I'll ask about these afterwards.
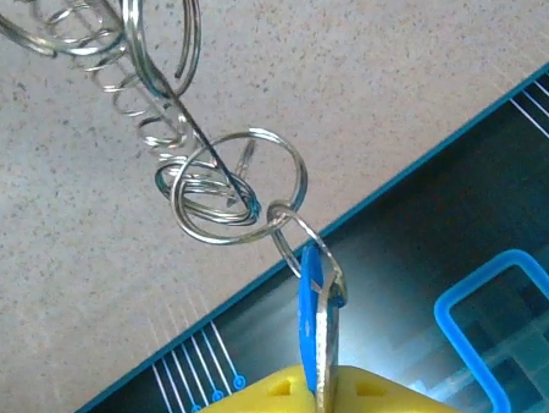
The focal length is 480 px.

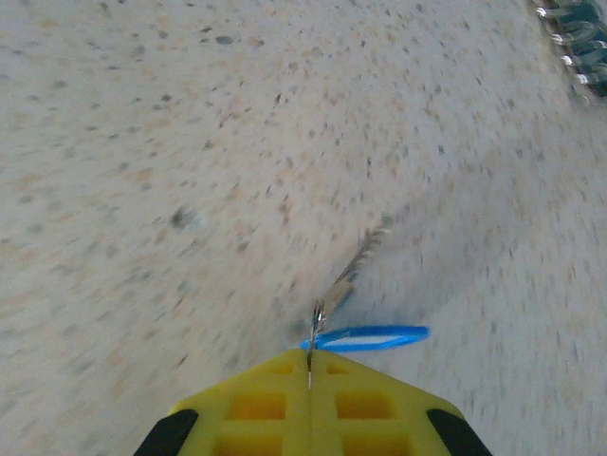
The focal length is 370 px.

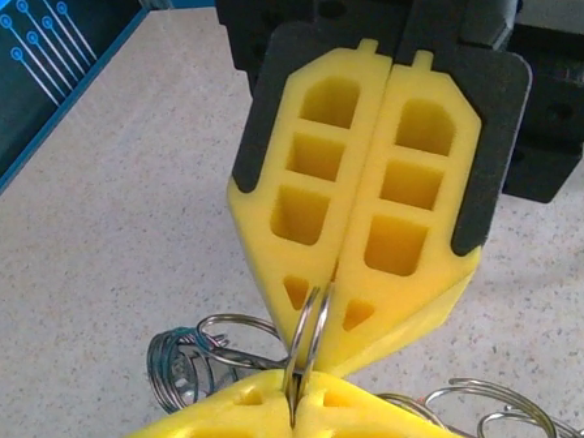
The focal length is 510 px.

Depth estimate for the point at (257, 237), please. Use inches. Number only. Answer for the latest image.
3.9

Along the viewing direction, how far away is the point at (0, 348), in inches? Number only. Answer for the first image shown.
19.1

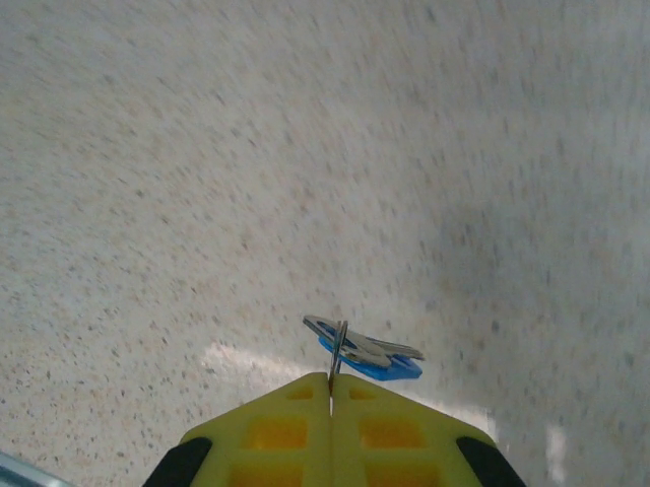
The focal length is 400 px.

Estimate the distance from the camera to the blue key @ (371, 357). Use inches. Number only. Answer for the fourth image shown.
5.0

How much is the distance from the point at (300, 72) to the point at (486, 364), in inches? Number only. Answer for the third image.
12.7

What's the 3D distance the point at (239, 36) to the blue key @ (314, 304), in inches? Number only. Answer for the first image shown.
11.2

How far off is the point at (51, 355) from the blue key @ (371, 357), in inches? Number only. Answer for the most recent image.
9.2

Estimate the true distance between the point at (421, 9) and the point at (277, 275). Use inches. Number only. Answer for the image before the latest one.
2.4

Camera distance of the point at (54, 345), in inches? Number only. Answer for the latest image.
10.0

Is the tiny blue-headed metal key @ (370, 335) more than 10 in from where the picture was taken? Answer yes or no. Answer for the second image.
No.

